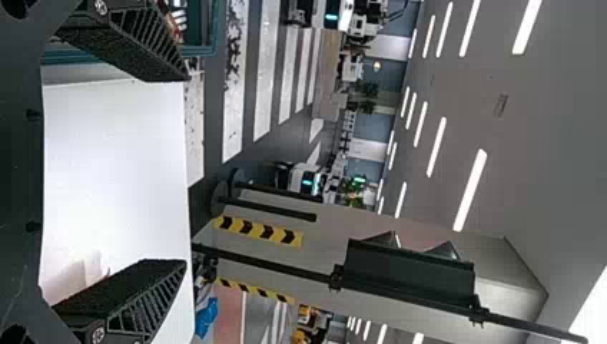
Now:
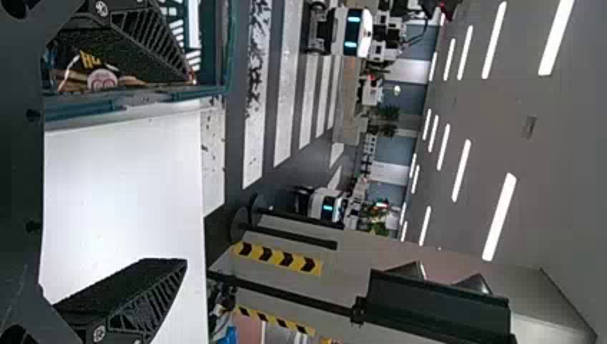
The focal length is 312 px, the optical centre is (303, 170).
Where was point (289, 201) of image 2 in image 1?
[269, 175]
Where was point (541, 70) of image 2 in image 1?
[515, 49]
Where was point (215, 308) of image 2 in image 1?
[197, 280]
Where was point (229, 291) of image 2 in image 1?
[211, 263]
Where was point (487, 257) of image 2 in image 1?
[457, 227]
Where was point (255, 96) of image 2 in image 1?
[234, 68]
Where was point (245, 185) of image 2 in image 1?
[225, 159]
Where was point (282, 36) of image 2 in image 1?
[262, 6]
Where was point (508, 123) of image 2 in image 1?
[482, 101]
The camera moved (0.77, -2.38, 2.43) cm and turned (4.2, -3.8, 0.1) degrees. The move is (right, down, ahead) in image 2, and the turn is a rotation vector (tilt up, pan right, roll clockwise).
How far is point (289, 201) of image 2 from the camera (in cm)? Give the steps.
Match in image 1: (269, 175)
Lens distortion: small
With the camera's turn undone = (269, 175) rotated by (-4.2, 3.8, -0.1) degrees = (290, 198)
Parallax in y = 198 - 201 = -3 px, too small to triangulate
Estimated depth ~ 432.0 cm
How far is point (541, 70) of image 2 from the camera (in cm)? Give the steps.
Match in image 1: (515, 49)
Lens distortion: small
With the camera's turn undone = (515, 49) rotated by (-4.2, 3.8, -0.1) degrees = (540, 69)
Parallax in x = 540 - 541 = -1 px, too small to triangulate
Estimated depth ~ 344.1 cm
